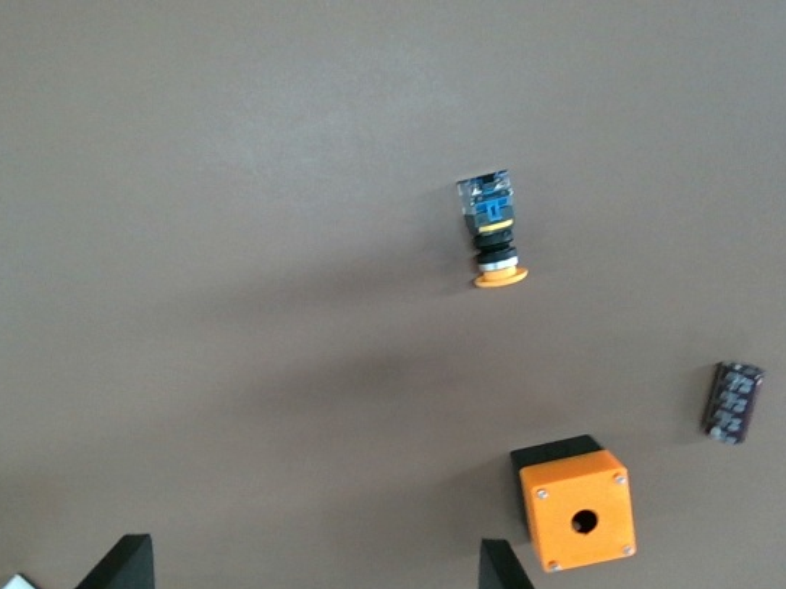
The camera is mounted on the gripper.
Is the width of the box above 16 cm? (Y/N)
N.

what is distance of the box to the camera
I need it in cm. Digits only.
42.5

